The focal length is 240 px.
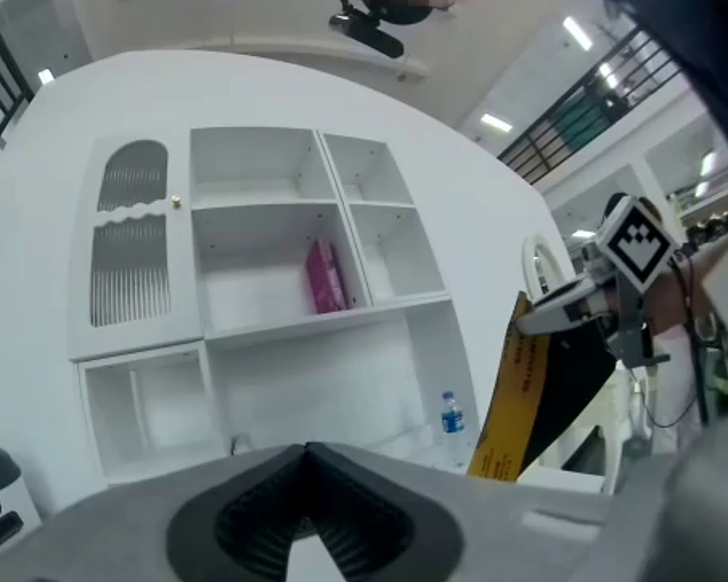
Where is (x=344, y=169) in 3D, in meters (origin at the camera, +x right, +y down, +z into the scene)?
(-0.064, -0.499, 0.966)

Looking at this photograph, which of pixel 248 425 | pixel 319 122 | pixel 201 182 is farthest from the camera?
pixel 319 122

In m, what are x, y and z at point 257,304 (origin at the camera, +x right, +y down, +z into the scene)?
(-0.332, 0.038, 0.713)

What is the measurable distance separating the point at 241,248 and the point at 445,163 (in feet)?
4.379

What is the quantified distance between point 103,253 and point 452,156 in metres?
1.822

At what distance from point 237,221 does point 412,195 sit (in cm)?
58.1

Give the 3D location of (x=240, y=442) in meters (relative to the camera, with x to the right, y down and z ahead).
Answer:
(-0.291, 0.370, 0.464)

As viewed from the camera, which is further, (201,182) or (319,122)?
(319,122)

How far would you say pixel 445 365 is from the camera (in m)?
0.794

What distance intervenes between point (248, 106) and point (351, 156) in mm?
641

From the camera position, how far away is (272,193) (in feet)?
2.850

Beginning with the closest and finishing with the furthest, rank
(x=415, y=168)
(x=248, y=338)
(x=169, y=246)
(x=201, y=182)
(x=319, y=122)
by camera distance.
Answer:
(x=169, y=246) < (x=248, y=338) < (x=201, y=182) < (x=319, y=122) < (x=415, y=168)

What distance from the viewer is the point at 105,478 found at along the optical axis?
0.209m

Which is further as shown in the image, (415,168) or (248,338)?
(415,168)

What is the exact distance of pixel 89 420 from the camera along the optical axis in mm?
235

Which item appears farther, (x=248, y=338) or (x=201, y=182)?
(x=201, y=182)

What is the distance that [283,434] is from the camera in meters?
0.650

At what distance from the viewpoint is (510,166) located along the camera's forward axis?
13.612ft

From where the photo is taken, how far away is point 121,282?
0.350m

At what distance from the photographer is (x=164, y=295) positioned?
0.386 metres

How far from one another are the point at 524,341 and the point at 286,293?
66.6 cm

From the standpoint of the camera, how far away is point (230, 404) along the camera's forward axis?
611 millimetres

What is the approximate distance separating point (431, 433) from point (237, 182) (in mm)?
1217
